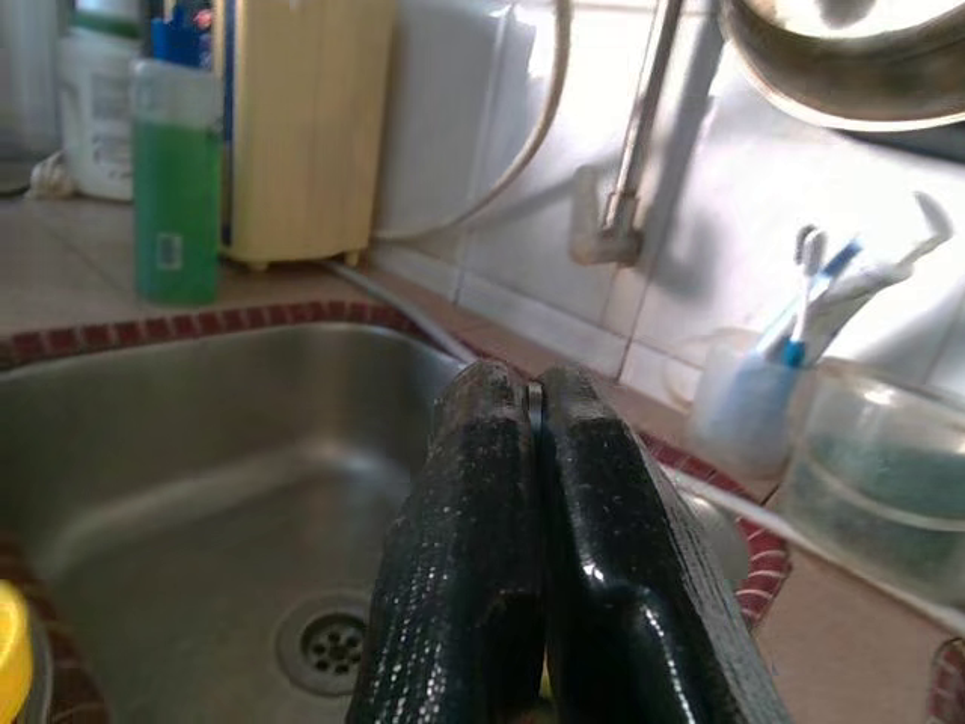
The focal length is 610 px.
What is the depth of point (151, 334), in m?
0.43
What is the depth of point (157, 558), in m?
0.44
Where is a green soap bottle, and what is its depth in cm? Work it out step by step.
Position in the image: (178, 106)
Opposite edges: (177, 65), (177, 303)
Span in the image = 303 − 65 = 238 px
Physical span ≈ 17.0 cm
Distance = focal length × physical span / span in the image = 610 × 17.0 / 238 = 43.6 cm
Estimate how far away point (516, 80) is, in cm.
52.7
